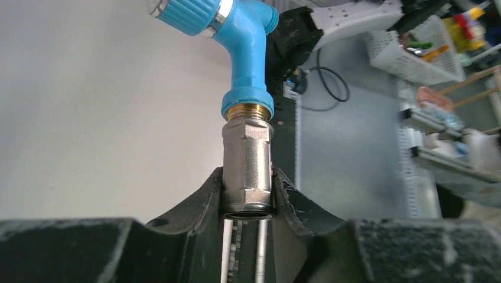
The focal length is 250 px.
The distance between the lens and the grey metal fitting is 11.8 centimetres.
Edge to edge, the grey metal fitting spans 2.3 centimetres.
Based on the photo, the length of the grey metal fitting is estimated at 4.7 centimetres.
